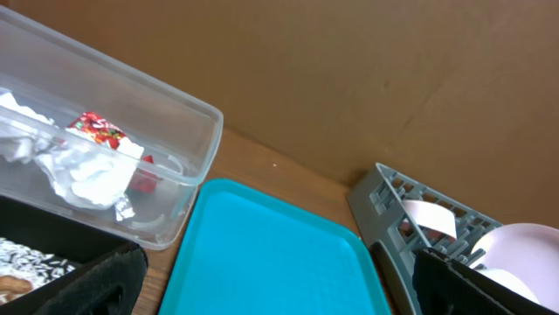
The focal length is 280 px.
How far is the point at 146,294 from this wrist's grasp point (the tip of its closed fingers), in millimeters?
237

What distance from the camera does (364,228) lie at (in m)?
0.56

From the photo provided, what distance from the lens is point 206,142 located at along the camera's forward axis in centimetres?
40.0

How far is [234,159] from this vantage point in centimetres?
53.9

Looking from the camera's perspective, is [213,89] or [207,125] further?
[213,89]

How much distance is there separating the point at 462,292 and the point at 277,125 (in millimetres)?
566

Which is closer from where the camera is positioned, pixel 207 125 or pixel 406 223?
pixel 207 125

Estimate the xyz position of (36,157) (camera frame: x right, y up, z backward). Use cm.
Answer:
(-24.0, 0.1, -27.6)

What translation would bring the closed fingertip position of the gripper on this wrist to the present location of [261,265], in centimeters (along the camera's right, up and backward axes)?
(-2.4, -10.5, -27.4)

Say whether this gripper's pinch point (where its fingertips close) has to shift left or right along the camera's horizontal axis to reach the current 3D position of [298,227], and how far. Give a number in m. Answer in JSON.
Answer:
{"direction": "right", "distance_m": 0.030}

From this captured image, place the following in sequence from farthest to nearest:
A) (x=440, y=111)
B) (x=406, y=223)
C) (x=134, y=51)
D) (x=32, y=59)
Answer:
(x=440, y=111), (x=134, y=51), (x=406, y=223), (x=32, y=59)

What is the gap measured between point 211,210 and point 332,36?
1.260 feet

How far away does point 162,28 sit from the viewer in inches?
20.68

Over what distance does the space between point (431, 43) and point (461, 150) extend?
10.72 inches

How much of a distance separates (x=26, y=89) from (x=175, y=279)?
0.34 metres

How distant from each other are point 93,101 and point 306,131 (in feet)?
1.30

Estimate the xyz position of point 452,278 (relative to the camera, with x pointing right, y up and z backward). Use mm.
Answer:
(46, -32, -76)

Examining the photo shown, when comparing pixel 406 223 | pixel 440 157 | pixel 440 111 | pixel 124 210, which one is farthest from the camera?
pixel 440 157

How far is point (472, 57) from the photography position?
55.5 cm

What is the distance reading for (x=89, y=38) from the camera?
53.4cm

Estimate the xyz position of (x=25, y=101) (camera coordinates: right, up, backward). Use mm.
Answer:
(-346, 77, -381)

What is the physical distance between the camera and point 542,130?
0.64 m

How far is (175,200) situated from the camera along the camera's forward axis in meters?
0.29

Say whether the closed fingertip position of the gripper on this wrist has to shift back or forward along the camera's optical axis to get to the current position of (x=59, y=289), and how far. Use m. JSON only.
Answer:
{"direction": "back", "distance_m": 0.033}

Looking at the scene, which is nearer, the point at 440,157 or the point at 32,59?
the point at 32,59

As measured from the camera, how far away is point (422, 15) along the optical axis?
20.29 inches

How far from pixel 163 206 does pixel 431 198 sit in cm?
63.9
